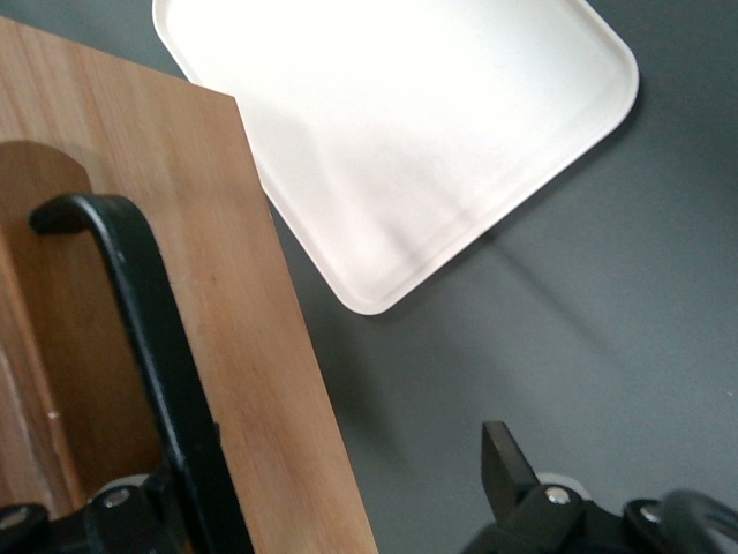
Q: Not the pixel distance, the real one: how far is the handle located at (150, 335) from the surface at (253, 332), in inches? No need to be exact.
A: Around 3 inches
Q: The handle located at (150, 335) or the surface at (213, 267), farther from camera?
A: The surface at (213, 267)
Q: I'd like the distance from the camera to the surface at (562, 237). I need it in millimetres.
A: Around 303 millimetres
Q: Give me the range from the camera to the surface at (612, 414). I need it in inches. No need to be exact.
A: Around 12 inches
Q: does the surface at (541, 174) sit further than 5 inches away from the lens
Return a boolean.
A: True
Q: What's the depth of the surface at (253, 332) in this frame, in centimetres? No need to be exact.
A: Around 18 centimetres
